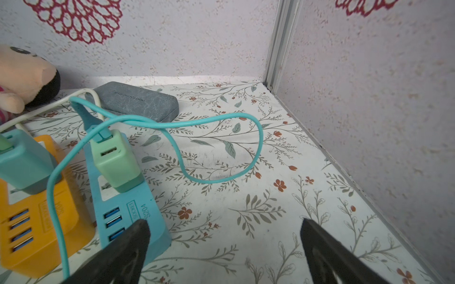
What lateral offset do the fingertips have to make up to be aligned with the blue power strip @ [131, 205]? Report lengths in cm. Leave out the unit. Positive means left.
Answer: +9.6
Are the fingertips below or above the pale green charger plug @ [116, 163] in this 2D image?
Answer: below
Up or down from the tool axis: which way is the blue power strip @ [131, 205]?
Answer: down
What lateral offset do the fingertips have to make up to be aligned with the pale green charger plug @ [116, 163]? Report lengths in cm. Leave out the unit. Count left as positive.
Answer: +9.9
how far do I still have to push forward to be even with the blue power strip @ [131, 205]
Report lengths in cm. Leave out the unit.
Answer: 5.2
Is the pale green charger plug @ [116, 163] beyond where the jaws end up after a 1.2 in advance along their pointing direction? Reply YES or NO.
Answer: YES
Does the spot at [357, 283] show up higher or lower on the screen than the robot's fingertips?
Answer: lower
